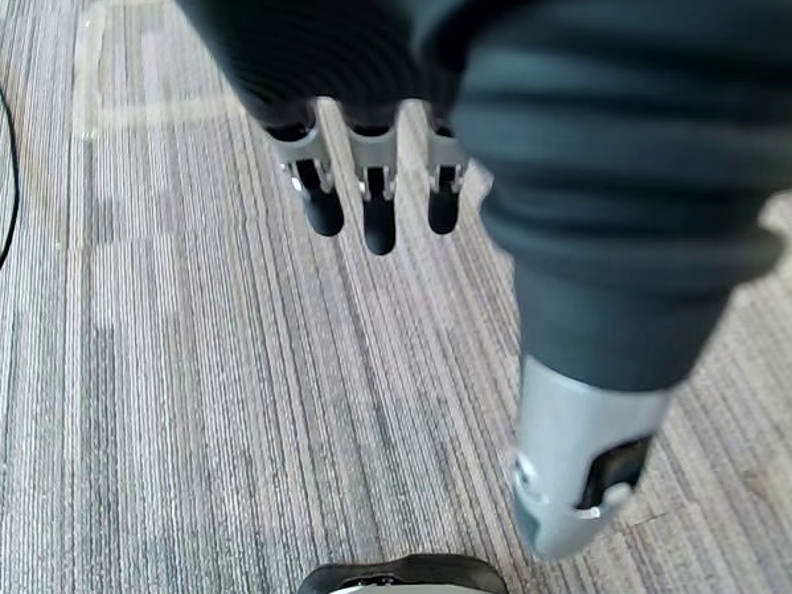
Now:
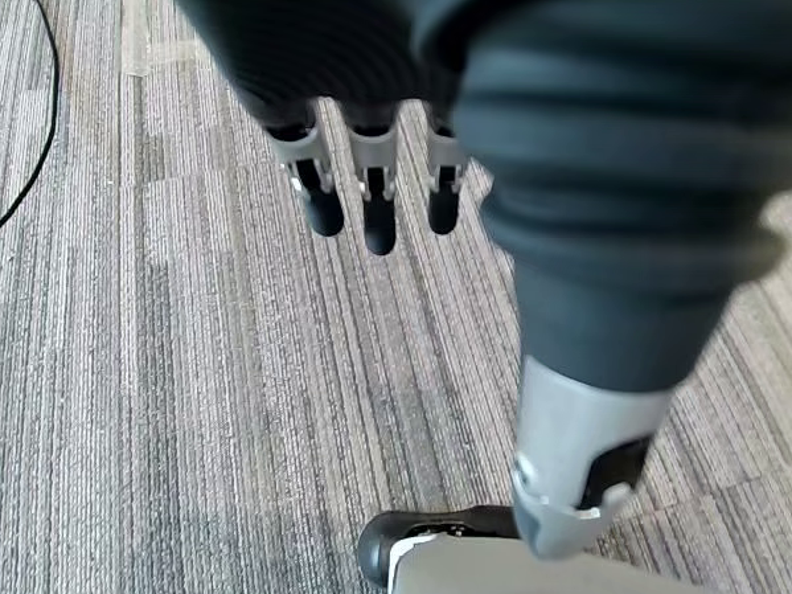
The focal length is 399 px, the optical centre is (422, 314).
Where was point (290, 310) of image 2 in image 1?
[234, 370]
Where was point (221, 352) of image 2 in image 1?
[164, 414]
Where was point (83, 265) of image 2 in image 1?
[29, 329]
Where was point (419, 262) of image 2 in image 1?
[361, 320]
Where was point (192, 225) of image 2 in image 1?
[139, 288]
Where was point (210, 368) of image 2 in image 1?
[153, 430]
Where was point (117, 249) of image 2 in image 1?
[63, 312]
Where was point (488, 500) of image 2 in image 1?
[421, 549]
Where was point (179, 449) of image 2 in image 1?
[120, 512]
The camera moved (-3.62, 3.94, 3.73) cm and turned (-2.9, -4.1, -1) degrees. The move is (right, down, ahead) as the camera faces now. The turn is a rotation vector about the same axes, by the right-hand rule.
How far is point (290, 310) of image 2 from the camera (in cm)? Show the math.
Same point in image 1: (234, 370)
Lens distortion: small
Corrected for the turn = (234, 370) rotated by (2.9, 4.1, 1) degrees = (268, 345)
Parallax in y = 345 − 310 = 35 px
Pixels from centre = 345 − 314 = 31 px
Depth = (focal length × move down − pixels from centre × move ahead) / parallax = (399 × 3.94 − 31 × 3.73) / 35 = (1572.06 − 115.63) / 35 = 1456.43 / 35 = 41.6 cm
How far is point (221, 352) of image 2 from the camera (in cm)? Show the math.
Same point in image 1: (164, 414)
Lens distortion: small
Corrected for the turn = (164, 414) rotated by (2.9, 4.1, 1) degrees = (204, 385)
Parallax in y = 385 − 352 = 33 px
Pixels from centre = 385 − 314 = 71 px
Depth = (focal length × move down − pixels from centre × move ahead) / parallax = (399 × 3.94 − 71 × 3.73) / 33 = (1572.06 − 264.83) / 33 = 1307.23 / 33 = 39.6 cm
